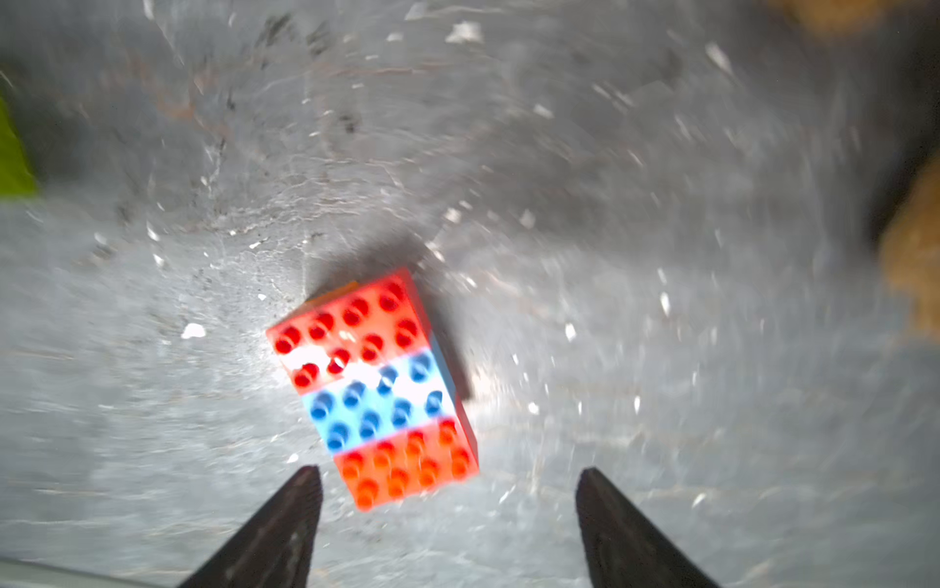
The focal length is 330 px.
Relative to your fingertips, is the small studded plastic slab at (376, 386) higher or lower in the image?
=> Higher
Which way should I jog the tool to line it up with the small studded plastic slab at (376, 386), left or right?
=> Left
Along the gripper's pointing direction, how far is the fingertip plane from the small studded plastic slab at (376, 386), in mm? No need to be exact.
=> 50 mm
